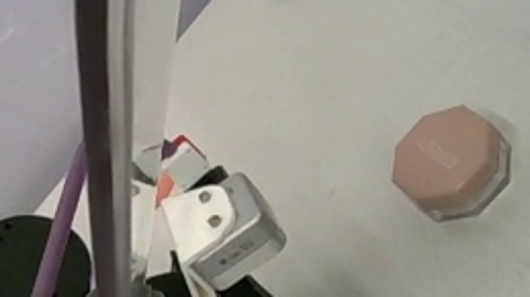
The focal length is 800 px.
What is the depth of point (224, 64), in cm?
75.0
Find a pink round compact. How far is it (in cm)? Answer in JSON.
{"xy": [449, 160], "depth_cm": 47.6}
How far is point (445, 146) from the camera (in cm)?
48.2
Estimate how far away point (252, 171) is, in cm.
65.0
